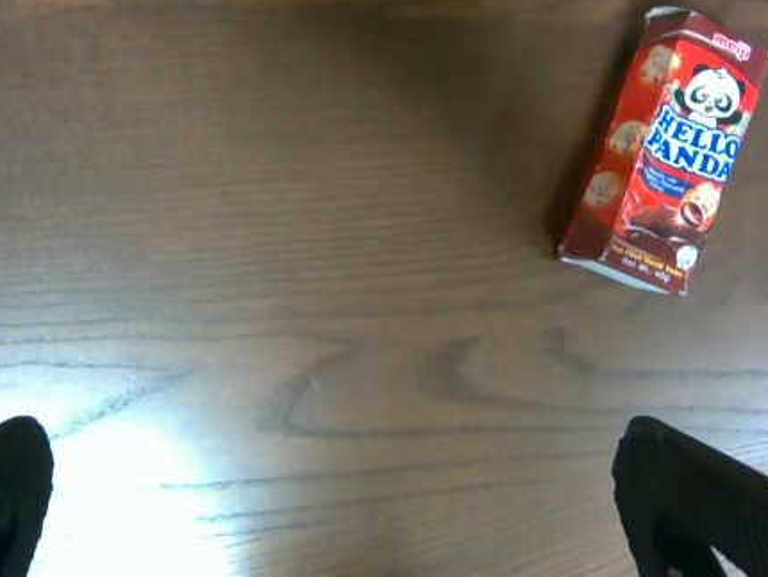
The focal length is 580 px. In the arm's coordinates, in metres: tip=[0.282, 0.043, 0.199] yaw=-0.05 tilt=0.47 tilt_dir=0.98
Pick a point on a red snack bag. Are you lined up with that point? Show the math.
Red snack bag: pixel (690, 91)
Spot straight below the gripper: (228, 307)
Gap right in the image ≈ 0.239 m
Gap up in the image ≈ 0.115 m
Image right, in the arm's axes = (cos(yaw), sin(yaw)) = (cos(-0.05), sin(-0.05)) = (0.999, -0.050)
Image up, in the arm's axes = (-sin(yaw), cos(yaw)) = (0.050, 0.999)
Move = gap right * image right + gap up * image up = 0.239 * (0.999, -0.050) + 0.115 * (0.050, 0.999) = (0.245, 0.103) m
Goal = tip + move = (0.282, 0.043) + (0.245, 0.103) = (0.527, 0.146) m
Distance to move = sqrt(0.245^2 + 0.103^2) = 0.266 m
Lined up (within 0.02 m)? 0.266 >= 0.02, so no
